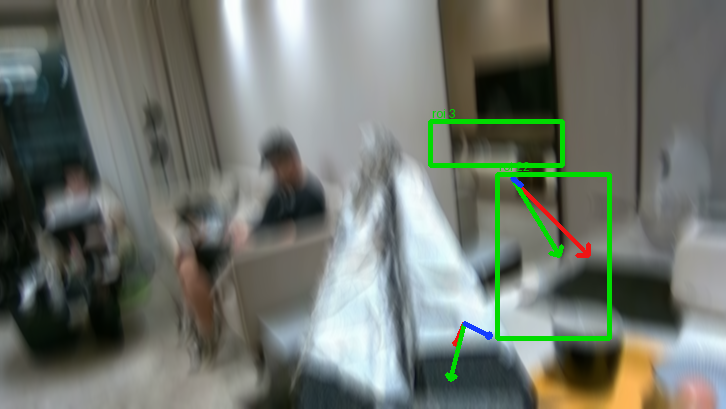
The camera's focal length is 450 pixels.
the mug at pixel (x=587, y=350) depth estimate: 61 cm.
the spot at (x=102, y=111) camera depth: 411 cm.
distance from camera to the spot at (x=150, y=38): 420 cm.
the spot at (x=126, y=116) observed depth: 422 cm.
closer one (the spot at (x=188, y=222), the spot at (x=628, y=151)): The spot at (x=628, y=151).
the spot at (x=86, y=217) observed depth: 349 cm.
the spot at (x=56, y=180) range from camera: 414 cm.
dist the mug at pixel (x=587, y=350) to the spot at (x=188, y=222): 393 cm.
